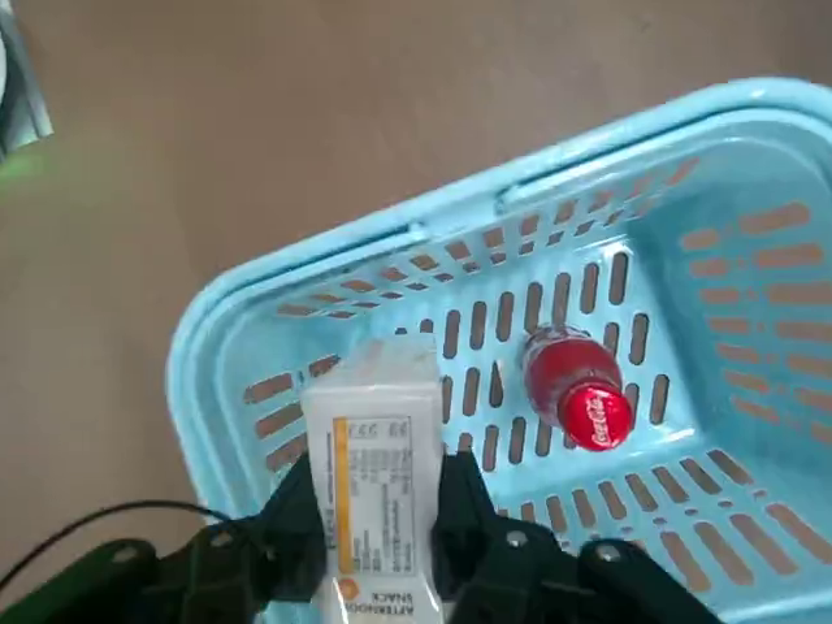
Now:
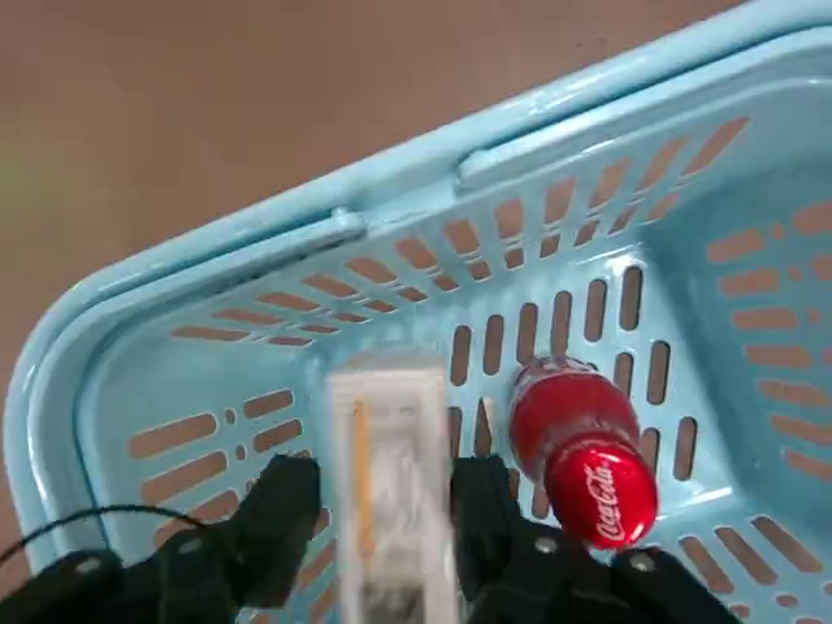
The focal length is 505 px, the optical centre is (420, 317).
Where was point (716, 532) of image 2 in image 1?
[680, 462]
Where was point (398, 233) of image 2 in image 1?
[451, 239]
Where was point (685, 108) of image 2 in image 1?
[657, 157]
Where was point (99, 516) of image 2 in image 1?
[233, 447]
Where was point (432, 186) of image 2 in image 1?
[480, 207]
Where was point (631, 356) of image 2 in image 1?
[617, 326]
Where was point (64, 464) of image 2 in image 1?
[210, 407]
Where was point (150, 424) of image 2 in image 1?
[255, 379]
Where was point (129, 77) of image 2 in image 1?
[185, 83]
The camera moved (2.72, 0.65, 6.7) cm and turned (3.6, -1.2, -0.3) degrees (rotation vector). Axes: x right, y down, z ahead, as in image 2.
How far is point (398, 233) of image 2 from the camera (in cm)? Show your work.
Same point in image 1: (451, 239)
Lens distortion: small
With the camera's turn undone = (451, 239) rotated by (-3.6, 1.2, 0.3) degrees = (462, 271)
Disparity in x = 462 - 398 = 64 px
Pixels from centre = 462 - 420 = 42 px
Depth = (focal length * move right - pixels from centre * move ahead) / disparity = (505 * 2.72 - 42 * 6.7) / 64 = (1373.6 - 281.4) / 64 = 1092.2 / 64 = 17.1 cm
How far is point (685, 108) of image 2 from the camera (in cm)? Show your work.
Same point in image 1: (657, 157)
Lens distortion: small
With the camera's turn undone = (657, 157) rotated by (-3.6, 1.2, 0.3) degrees = (666, 191)
Disparity in y = 191 - 108 = 83 px
Pixels from centre = 191 - 317 = -126 px
Depth = (focal length * move down - pixels from centre * move ahead) / disparity = (505 * 0.65 - (-126) * 6.7) / 83 = (328.25 - (-844.2)) / 83 = 1172.45 / 83 = 14.1 cm
